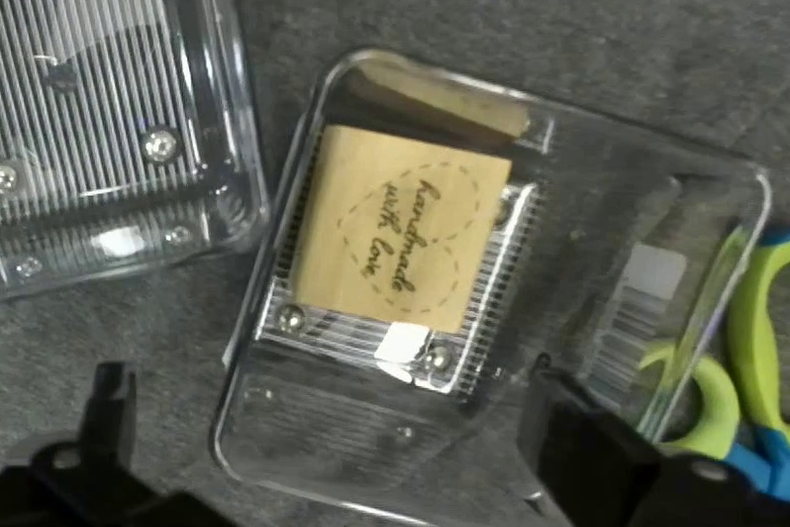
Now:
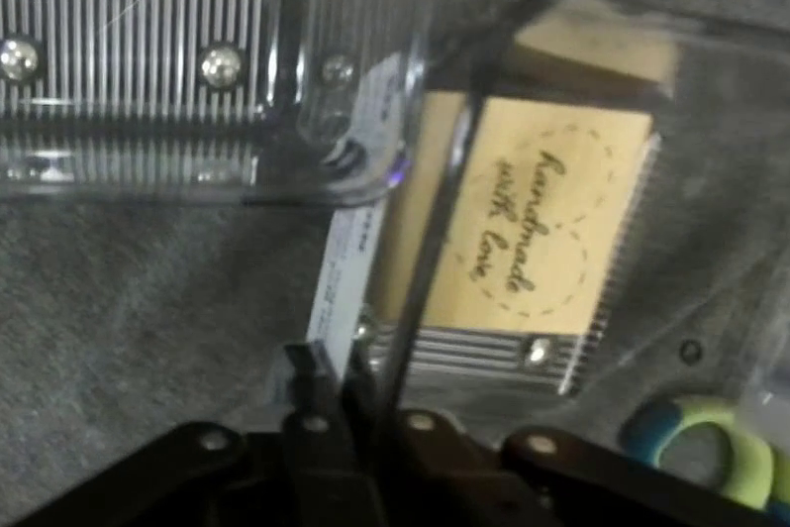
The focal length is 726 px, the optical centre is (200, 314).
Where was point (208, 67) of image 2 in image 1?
[151, 147]
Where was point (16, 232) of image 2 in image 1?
[24, 310]
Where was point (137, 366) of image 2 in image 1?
[144, 400]
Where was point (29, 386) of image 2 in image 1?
[61, 432]
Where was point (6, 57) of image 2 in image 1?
out of view
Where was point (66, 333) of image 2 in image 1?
[82, 383]
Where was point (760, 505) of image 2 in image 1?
[731, 431]
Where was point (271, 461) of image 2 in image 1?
on the gripper
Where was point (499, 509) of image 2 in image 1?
on the gripper
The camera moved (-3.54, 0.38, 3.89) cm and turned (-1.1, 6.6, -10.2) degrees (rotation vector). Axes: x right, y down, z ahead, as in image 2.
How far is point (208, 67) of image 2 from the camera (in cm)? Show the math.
In image 1: (151, 147)
Lens distortion: small
Corrected for the turn = (151, 147) rotated by (1.1, -6.6, 10.2) degrees = (98, 117)
Shift in x = 98 - 208 = -110 px
Pixels from centre = 98 - 200 = -102 px
Depth = (focal length * move right - pixels from centre * move ahead) / shift = (726 * (-3.54) - (-102) * 3.89) / (-110) = (-2570.04 - (-396.78)) / (-110) = -2173.26 / (-110) = 19.8 cm
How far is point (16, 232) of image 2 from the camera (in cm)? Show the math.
In image 1: (24, 310)
Lens distortion: small
Corrected for the turn = (24, 310) rotated by (1.1, -6.6, 10.2) degrees = (-62, 256)
Shift in x = -62 - 16 = -78 px
Pixels from centre = -62 - 200 = -262 px
Depth = (focal length * move right - pixels from centre * move ahead) / shift = (726 * (-3.54) - (-262) * 3.89) / (-78) = (-2570.04 - (-1019.18)) / (-78) = -1550.86 / (-78) = 19.9 cm
